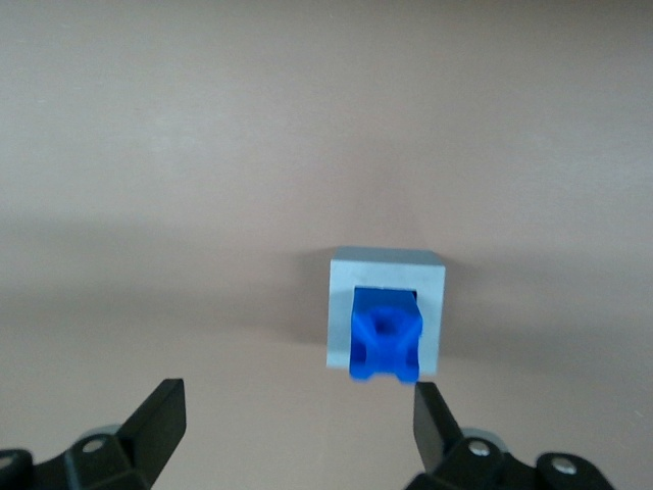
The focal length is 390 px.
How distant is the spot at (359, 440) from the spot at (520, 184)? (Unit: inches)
roughly 12.2 in
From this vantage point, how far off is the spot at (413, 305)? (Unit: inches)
Looks like 11.0 in.
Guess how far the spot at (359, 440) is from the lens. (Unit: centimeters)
Estimated at 42.1 cm.
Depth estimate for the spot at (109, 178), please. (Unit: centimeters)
Its depth is about 40.5 cm.
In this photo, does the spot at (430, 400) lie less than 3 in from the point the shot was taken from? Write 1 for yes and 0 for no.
0
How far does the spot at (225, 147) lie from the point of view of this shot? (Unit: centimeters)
Its depth is about 38.9 cm.
